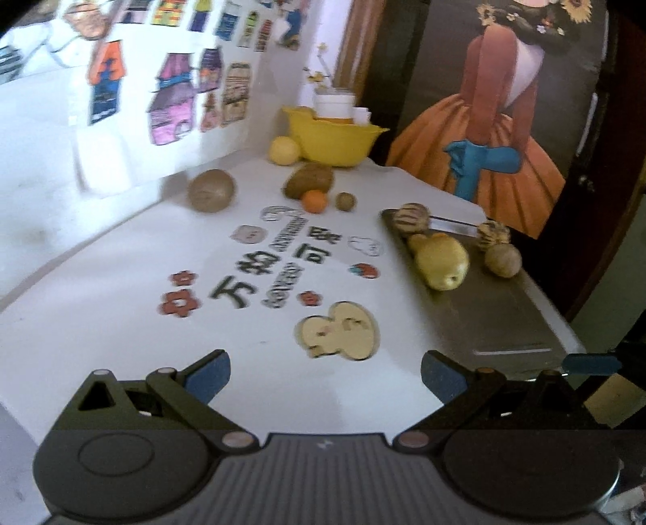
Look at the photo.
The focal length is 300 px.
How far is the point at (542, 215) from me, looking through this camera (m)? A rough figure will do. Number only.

0.82

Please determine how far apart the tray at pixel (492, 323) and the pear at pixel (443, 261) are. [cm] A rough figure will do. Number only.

9

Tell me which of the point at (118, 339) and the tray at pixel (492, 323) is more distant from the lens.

tray at pixel (492, 323)

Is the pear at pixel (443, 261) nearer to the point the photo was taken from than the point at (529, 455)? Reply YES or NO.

NO

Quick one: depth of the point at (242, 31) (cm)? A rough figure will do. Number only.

31

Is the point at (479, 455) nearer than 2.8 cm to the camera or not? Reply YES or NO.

NO

